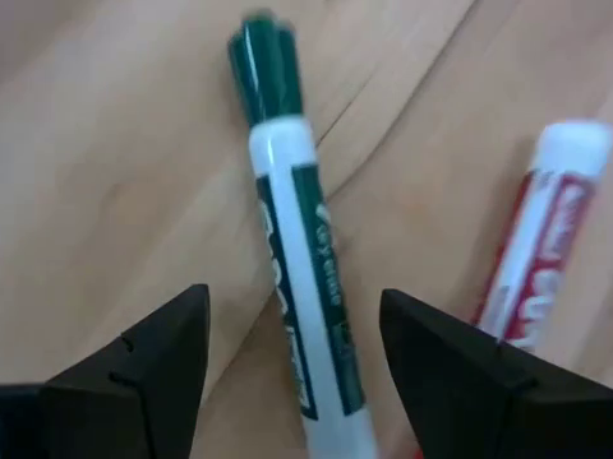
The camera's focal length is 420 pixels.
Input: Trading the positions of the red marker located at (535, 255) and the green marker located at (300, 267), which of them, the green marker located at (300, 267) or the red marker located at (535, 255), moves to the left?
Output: the red marker
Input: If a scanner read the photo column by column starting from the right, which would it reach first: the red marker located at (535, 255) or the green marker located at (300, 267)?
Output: the red marker
